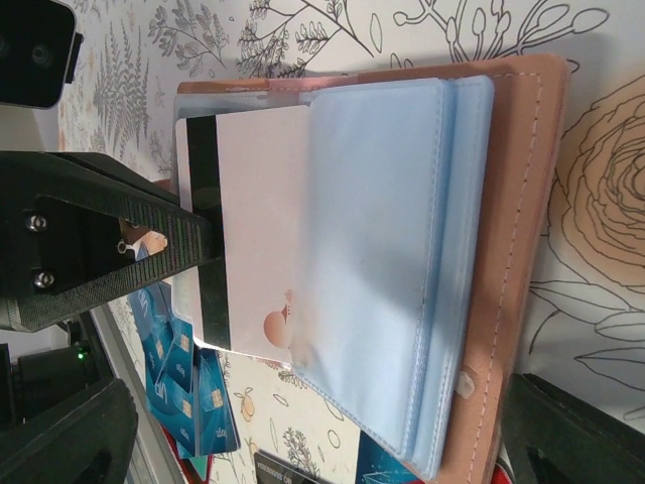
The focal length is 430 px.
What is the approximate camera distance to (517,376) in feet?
0.300

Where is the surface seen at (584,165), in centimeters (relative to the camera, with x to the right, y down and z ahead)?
(5.0, -1.5, 8.4)

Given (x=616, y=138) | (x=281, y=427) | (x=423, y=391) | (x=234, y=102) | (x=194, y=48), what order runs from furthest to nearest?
(x=194, y=48)
(x=281, y=427)
(x=234, y=102)
(x=423, y=391)
(x=616, y=138)

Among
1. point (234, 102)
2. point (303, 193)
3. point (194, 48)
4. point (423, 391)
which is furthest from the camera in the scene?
point (194, 48)

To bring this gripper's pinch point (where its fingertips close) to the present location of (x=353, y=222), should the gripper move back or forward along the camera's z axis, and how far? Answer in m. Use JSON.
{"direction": "forward", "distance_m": 0.020}

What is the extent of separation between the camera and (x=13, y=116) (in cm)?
17.4

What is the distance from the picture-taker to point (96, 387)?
84 mm

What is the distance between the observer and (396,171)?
0.102 m

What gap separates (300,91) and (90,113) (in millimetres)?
344

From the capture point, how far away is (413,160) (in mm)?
98

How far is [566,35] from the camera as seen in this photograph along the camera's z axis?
8.4cm

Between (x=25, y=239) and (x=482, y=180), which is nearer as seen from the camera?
(x=482, y=180)

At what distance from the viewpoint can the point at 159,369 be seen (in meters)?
0.272

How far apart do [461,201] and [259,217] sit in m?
0.073

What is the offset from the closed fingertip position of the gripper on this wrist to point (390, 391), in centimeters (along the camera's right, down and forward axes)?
(1.7, 0.3, 1.5)

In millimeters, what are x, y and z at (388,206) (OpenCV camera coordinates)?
(16, -9, 105)

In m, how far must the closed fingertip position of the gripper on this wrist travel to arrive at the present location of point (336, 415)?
0.059

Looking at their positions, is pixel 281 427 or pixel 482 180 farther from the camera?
pixel 281 427

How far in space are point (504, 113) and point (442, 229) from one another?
0.026m

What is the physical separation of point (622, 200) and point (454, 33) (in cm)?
5.4

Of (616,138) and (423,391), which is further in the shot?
(423,391)

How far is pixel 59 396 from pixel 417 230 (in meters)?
0.407

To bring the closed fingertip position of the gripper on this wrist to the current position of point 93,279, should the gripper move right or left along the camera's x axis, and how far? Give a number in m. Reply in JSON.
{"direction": "left", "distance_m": 0.084}

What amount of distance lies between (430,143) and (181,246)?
96 millimetres

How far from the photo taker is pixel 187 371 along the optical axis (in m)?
0.240

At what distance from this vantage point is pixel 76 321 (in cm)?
47.4

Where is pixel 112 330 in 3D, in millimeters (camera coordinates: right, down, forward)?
(-204, 86, 414)
